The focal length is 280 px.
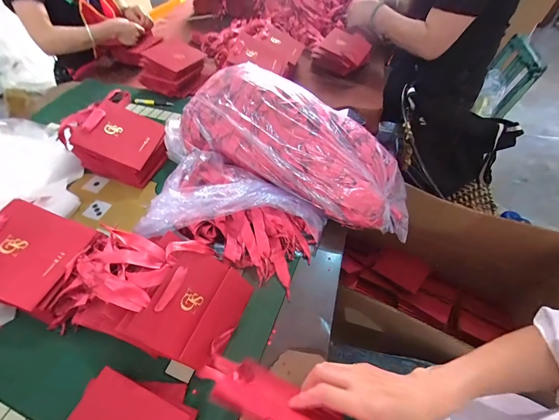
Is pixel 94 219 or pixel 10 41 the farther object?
pixel 10 41

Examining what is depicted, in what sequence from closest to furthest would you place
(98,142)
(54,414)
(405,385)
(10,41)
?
1. (405,385)
2. (54,414)
3. (98,142)
4. (10,41)

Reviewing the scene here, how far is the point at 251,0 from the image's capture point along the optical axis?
1.159 m

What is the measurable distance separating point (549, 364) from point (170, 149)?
2.268 ft

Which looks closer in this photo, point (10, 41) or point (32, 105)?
point (32, 105)

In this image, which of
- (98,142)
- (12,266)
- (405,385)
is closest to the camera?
(405,385)

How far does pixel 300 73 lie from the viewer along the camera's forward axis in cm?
88.5

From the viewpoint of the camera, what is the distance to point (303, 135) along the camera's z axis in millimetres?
514

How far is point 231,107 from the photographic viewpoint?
1.815ft

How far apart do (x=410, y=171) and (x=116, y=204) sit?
724mm

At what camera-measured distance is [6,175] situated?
0.561 m

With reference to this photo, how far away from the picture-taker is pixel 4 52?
5.223ft

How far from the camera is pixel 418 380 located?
1.025 ft

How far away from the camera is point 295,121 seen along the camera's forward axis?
0.525 metres

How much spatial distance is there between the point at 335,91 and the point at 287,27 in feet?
1.447

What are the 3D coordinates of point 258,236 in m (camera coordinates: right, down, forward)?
(-0.037, 0.045, 0.480)

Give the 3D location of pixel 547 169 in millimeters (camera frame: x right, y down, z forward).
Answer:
(1186, -178, 1225)

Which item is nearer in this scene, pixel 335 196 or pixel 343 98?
pixel 335 196

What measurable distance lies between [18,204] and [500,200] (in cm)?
153.1

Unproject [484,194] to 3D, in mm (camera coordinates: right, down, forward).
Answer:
(645, -50, 872)

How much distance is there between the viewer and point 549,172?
1.217 metres

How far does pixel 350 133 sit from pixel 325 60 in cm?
45.6

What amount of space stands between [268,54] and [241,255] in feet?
2.063
